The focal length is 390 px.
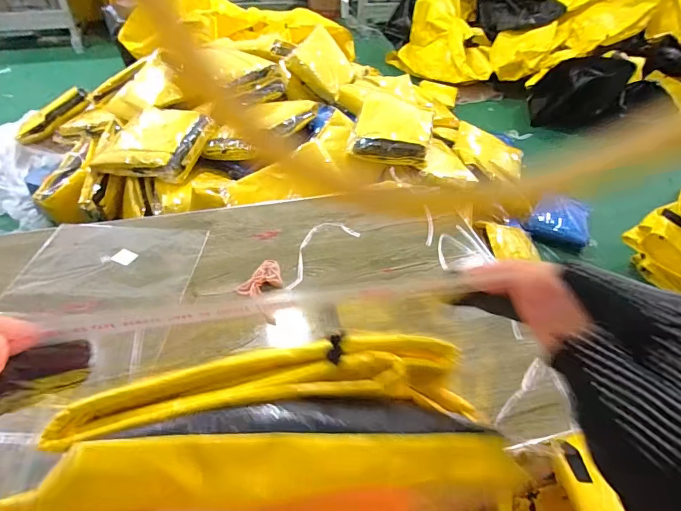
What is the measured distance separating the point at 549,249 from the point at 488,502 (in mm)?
1174

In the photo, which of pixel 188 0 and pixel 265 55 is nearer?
pixel 265 55

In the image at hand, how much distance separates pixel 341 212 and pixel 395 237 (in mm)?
133

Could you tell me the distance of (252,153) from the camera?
113.2 centimetres

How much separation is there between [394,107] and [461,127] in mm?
771

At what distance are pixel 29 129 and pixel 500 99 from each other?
2.577m

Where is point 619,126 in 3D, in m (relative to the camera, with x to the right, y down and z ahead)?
(1.585, -0.733, 2.243)

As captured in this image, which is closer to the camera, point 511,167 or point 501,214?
point 501,214

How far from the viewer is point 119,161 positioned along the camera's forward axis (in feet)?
4.109

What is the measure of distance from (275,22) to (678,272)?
8.279 ft

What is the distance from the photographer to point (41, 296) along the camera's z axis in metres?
0.669

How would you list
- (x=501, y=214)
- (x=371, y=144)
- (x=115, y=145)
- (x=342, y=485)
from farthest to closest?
(x=501, y=214) > (x=115, y=145) > (x=371, y=144) > (x=342, y=485)

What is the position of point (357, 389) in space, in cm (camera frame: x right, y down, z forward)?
(0.9, 6.9, 20.4)

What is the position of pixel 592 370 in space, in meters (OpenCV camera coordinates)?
(0.093, 0.042, 0.145)

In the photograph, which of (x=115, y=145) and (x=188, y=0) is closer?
(x=115, y=145)

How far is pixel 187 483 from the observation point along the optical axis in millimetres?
175

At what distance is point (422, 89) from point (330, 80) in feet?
4.555

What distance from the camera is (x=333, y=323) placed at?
68.1 centimetres

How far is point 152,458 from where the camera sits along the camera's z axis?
17.4 cm

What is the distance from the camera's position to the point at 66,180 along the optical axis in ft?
4.170

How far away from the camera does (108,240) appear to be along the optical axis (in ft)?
2.509

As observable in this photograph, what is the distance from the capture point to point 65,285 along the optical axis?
68.3 cm

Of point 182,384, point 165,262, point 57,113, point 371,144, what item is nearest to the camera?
point 182,384
